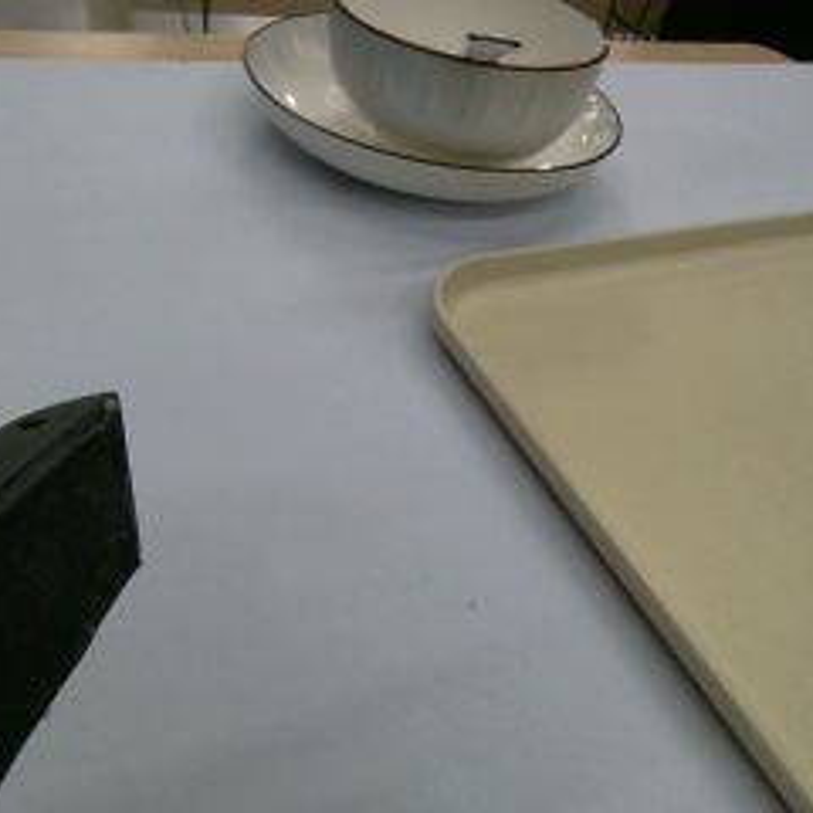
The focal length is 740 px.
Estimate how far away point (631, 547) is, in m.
0.20
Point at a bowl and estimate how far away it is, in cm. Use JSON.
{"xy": [465, 76], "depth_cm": 26.5}
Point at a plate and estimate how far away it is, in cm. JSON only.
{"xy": [357, 143], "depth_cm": 28.5}
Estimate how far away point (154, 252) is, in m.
0.27
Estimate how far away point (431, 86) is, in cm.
26.9
